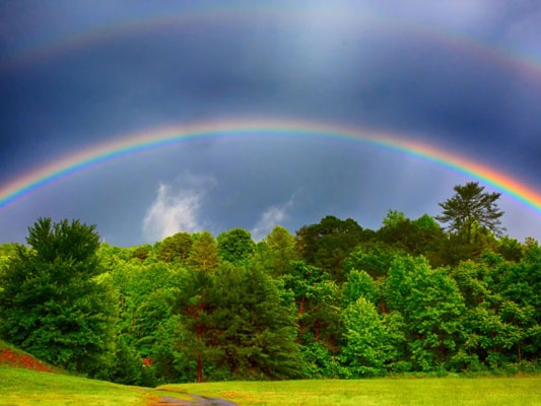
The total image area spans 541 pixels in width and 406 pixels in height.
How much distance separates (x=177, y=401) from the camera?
2595cm

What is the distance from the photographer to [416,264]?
76.9m

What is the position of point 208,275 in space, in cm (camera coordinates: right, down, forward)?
(-801, 940, 6521)

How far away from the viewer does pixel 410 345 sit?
70130 mm

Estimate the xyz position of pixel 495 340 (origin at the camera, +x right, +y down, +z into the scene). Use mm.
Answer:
(28899, 17664, 65193)

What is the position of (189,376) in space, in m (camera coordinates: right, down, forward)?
(-10.32, 22.01, 64.05)

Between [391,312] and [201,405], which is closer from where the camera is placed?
[201,405]

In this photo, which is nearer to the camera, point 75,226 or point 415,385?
point 415,385

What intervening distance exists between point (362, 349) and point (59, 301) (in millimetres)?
40527

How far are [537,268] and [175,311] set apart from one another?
1886 inches

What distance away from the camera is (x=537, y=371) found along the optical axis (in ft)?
199

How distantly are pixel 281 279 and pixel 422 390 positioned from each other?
131 feet

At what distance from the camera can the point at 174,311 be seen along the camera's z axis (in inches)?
2479

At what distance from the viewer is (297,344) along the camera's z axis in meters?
65.4

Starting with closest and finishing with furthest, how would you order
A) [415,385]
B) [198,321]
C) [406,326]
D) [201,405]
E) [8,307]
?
[201,405], [415,385], [8,307], [198,321], [406,326]

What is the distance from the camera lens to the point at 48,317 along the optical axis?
46294mm

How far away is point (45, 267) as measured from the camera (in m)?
48.5

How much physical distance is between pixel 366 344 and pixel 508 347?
17.8 m

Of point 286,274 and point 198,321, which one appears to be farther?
point 286,274

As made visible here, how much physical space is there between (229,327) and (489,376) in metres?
31.8

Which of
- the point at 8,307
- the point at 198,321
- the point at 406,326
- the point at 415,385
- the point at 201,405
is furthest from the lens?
the point at 406,326

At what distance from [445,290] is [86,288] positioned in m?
47.8

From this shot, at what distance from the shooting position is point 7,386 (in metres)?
26.5
